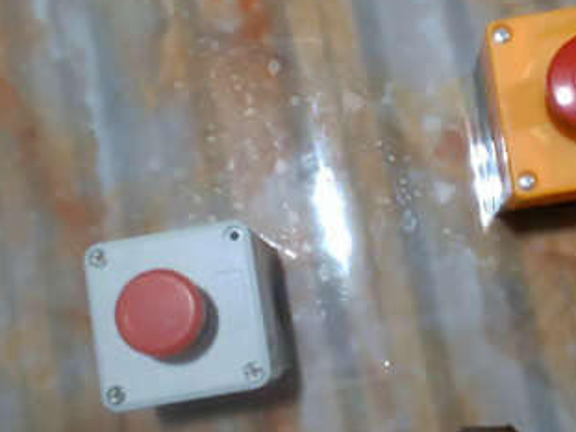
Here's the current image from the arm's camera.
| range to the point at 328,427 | 0.404 m |
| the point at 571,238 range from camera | 0.401 m |
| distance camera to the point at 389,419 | 0.401 m |
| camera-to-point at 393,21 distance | 0.429 m |
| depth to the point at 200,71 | 0.439 m |
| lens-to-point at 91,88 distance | 0.446 m |
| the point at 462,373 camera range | 0.399 m |
